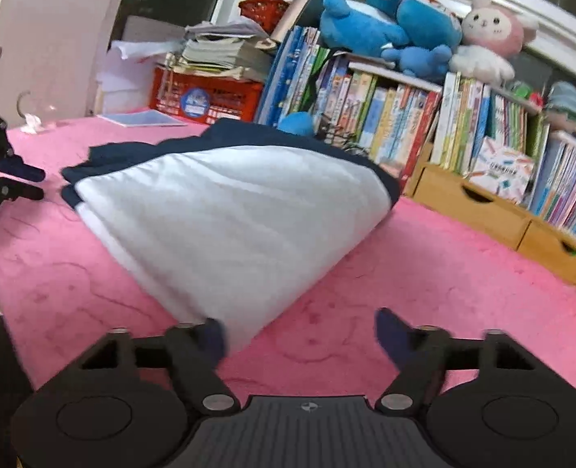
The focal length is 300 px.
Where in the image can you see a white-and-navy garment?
(229, 213)

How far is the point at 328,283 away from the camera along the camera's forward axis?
0.762 feet

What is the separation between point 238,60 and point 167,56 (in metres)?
0.260

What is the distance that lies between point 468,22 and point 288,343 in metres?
0.738

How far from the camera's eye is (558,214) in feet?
1.393

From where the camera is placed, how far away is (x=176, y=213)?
16.9 cm

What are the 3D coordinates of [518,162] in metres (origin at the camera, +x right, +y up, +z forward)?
(0.421, 0.136, 0.433)

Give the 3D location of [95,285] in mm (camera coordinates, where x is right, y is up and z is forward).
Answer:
(-119, -30, 159)

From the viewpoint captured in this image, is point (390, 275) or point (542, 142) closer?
point (390, 275)

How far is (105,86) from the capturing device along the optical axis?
601 mm

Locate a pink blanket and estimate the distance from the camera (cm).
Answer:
(445, 278), 29.1 cm

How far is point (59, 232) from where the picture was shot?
19.1cm

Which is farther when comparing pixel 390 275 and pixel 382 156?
pixel 382 156

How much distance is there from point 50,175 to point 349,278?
13.59 inches

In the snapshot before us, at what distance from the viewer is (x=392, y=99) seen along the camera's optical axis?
1.812 ft

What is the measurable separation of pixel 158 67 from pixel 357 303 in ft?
2.670

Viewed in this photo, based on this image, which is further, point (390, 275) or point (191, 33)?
point (191, 33)

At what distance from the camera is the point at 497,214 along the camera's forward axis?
1.536 feet

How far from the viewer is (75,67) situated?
0.501 metres
